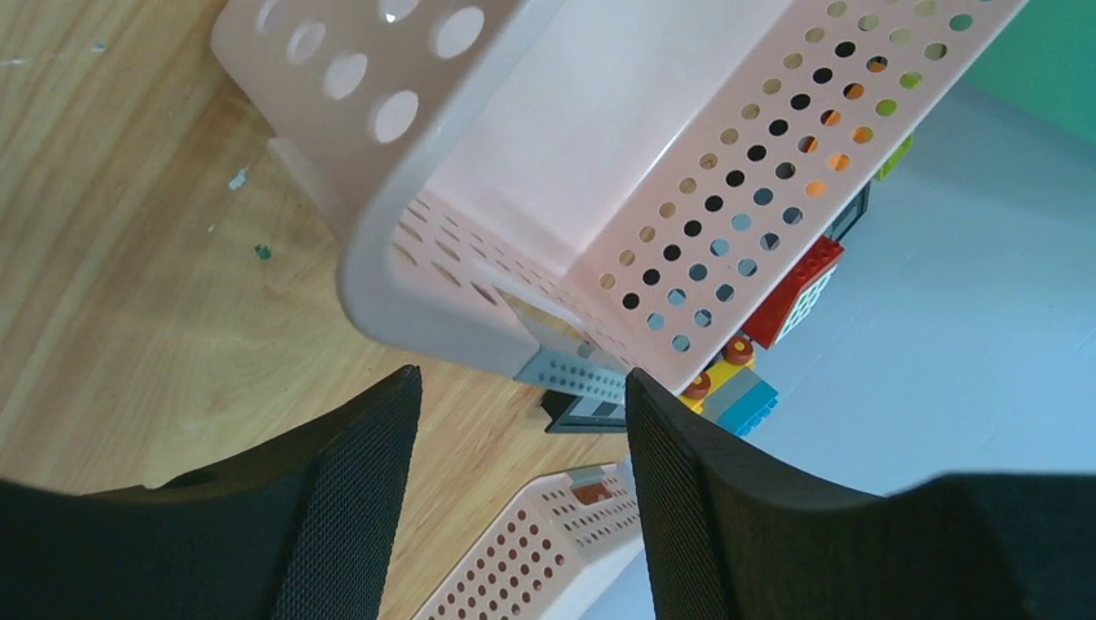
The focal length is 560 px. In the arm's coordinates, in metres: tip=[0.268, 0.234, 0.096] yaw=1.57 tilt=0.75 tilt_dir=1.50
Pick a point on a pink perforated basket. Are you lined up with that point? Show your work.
Pink perforated basket: at (595, 155)
Going straight down, the gripper lands at: (367, 231)
Error right in the picture ~ 0.105 m
Error up in the picture ~ -0.021 m (as if seen from straight overhead; perspective puts the point's pixel above the landing spot)
Picture right, in the arm's axes = (cos(yaw), sin(yaw)) = (cos(1.57), sin(1.57)) = (0.001, 1.000)
Picture up, in the arm's axes = (-sin(yaw), cos(yaw)) = (-1.000, 0.001)
Move = error right * picture right + error up * picture up = 0.105 * (0.001, 1.000) + (-0.021) * (-1.000, 0.001) = (0.021, 0.105) m
New position = tip + move = (0.268, 0.234) + (0.021, 0.105) = (0.289, 0.339) m
Length of the move = sqrt(0.021**2 + 0.105**2) = 0.107 m
Lined up (within 0.02 m)? 0.107 >= 0.02, so no
